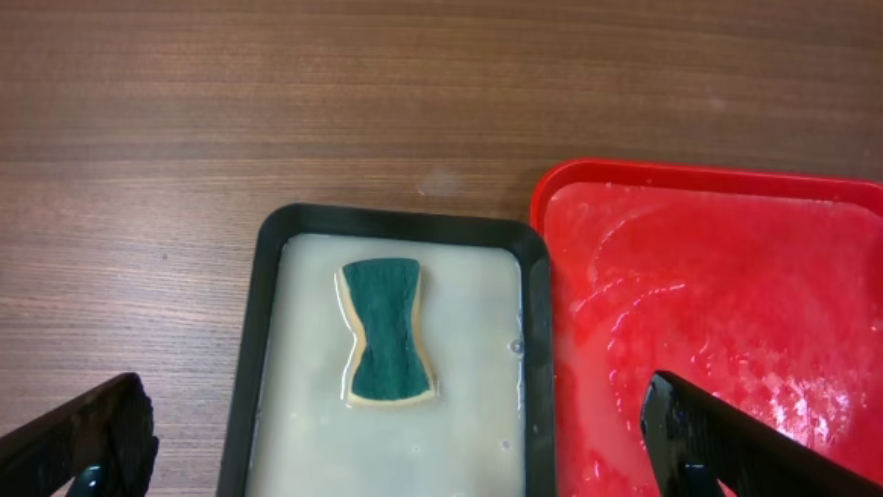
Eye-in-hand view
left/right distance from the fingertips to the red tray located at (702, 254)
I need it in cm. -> 22.5 cm to the right
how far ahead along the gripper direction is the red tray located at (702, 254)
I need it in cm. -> 24.3 cm
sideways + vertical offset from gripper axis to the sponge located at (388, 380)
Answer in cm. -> 0.5 cm to the left; 14.3 cm down
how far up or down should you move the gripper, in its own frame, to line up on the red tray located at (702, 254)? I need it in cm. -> 10.6 cm down
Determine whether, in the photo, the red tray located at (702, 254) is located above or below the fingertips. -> above
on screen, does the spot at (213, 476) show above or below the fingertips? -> below
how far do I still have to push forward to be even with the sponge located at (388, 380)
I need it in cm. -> 15.4 cm
